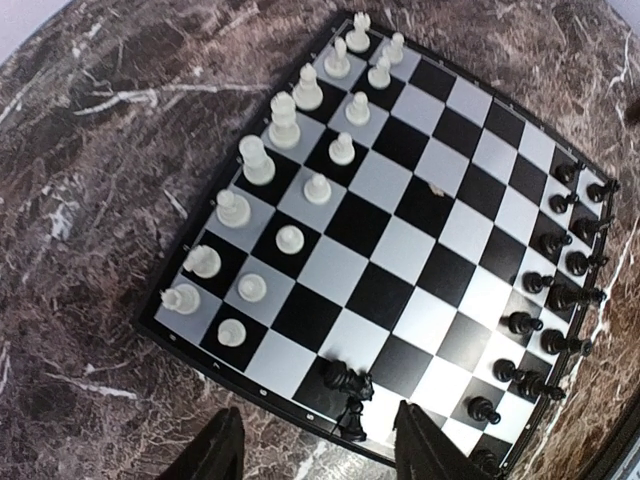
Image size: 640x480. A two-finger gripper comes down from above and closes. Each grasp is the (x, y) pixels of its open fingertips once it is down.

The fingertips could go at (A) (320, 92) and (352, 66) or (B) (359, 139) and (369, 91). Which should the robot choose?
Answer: B

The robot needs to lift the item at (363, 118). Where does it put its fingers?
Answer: [[330, 102], [383, 123]]

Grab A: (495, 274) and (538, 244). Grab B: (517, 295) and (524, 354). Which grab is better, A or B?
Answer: B

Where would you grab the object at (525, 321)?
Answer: [[493, 344], [548, 301]]

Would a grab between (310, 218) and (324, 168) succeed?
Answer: Yes

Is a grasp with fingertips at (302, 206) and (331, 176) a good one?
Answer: Yes

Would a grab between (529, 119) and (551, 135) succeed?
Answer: No

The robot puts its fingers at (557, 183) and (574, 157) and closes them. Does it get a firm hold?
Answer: Yes

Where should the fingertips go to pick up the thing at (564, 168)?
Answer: [[555, 171], [579, 173]]

